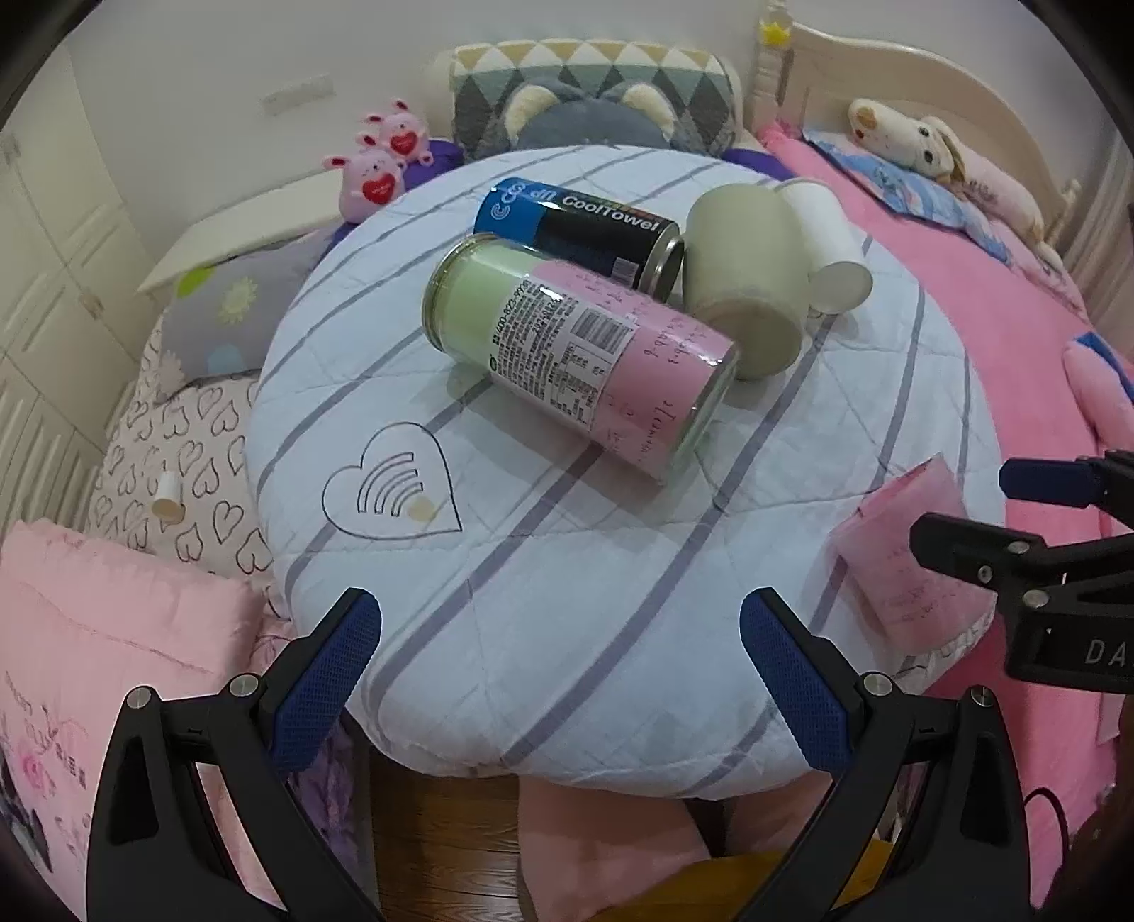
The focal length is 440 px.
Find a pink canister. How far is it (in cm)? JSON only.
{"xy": [639, 376], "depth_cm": 14.7}
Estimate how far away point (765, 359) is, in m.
0.199
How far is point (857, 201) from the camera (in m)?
0.649
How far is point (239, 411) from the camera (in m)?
0.745
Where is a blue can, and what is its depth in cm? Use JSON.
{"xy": [628, 245], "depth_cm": 19.6}
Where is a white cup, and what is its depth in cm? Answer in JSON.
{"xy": [840, 276], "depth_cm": 21.6}
